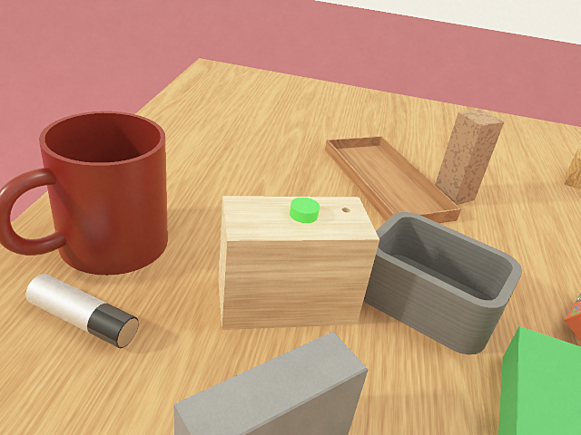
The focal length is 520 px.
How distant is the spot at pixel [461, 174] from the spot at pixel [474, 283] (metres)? 0.12m
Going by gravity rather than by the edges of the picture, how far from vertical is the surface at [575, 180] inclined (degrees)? 0°
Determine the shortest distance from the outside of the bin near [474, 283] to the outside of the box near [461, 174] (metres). 0.10m
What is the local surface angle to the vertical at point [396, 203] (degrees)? 90°
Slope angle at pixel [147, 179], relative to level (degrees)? 90°
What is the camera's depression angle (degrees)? 35°
